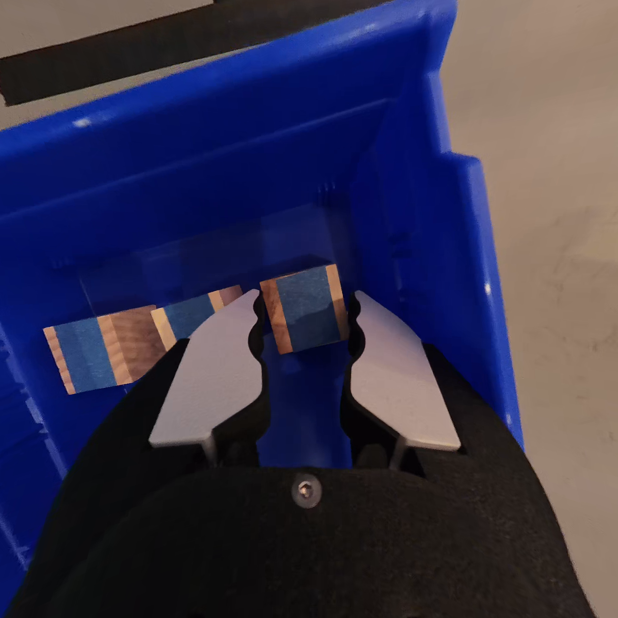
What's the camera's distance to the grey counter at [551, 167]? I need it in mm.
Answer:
~152 mm.
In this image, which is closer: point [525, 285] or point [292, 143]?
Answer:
Point [292, 143].
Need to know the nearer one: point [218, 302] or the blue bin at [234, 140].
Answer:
The blue bin at [234, 140].
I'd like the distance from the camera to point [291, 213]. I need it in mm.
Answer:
~161 mm.
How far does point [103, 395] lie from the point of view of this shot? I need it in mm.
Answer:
~169 mm.
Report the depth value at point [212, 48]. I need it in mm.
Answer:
~149 mm.
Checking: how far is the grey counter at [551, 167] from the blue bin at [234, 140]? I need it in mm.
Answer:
~183 mm.
